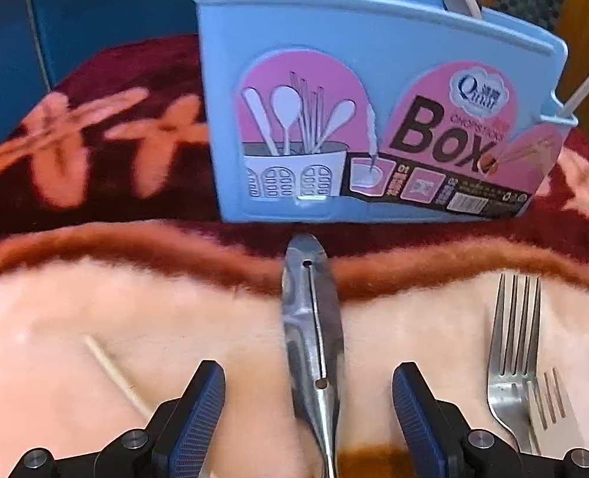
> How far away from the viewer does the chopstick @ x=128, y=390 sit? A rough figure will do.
4 inches
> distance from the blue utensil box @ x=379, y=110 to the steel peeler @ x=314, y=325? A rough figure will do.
3 inches
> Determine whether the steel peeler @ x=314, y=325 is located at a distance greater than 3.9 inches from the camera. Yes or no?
yes
